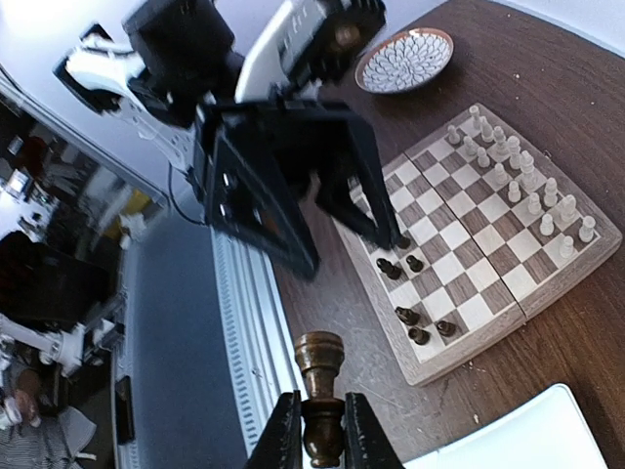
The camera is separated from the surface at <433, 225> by 391 mm.
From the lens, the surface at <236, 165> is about 162 mm away.
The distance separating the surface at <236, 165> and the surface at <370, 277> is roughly 284 mm.
